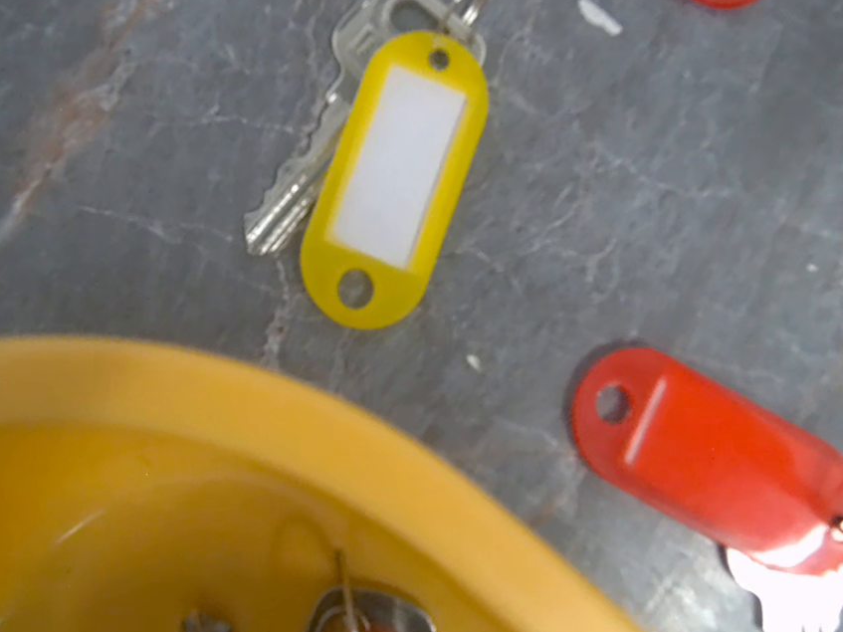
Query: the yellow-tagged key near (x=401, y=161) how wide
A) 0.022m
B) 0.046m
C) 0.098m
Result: A) 0.022m
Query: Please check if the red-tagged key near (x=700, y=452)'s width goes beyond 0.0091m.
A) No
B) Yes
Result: B) Yes
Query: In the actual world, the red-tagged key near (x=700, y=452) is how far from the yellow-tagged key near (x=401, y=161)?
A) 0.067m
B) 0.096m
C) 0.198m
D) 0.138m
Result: A) 0.067m
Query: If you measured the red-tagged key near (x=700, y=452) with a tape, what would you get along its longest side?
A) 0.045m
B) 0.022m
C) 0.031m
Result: A) 0.045m
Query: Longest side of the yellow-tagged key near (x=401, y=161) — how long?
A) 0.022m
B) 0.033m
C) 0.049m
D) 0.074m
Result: C) 0.049m
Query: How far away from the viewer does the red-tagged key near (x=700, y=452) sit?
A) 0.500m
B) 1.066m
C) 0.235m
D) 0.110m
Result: D) 0.110m
